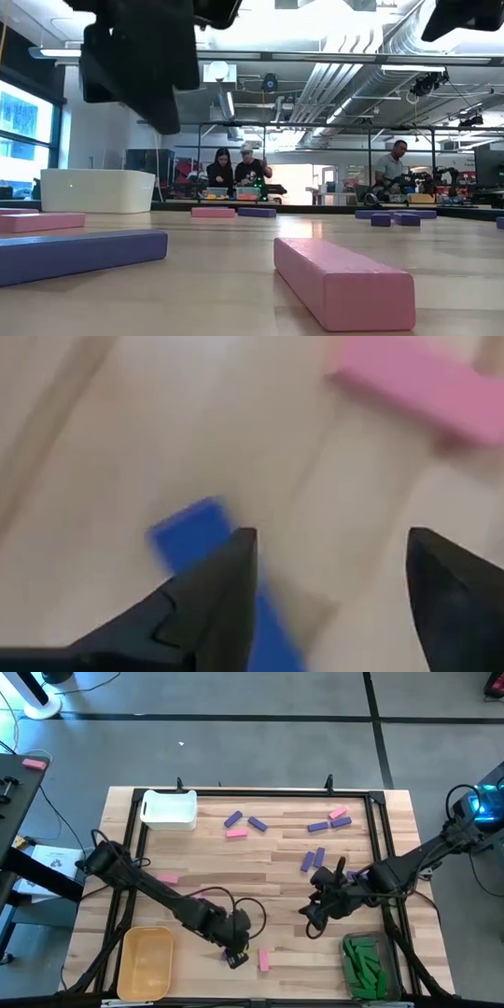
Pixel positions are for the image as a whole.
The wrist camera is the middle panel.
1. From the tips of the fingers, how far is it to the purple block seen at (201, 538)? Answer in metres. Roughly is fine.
0.06
